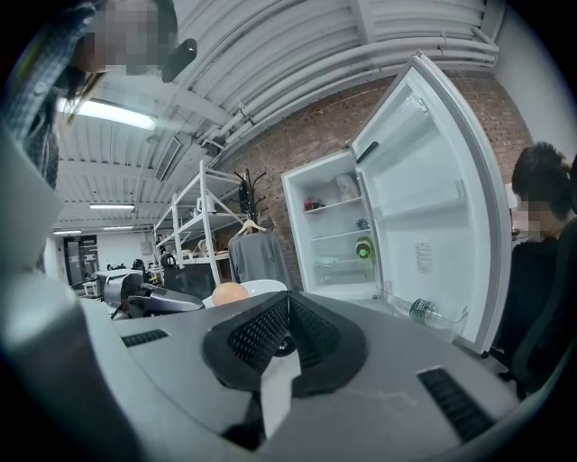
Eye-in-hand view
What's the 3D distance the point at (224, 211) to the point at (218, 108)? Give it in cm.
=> 140 centimeters.
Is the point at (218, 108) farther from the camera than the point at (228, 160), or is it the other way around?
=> The point at (228, 160).
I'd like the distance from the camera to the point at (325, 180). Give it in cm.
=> 95 centimeters.
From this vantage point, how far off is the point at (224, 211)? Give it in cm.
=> 144 centimeters.
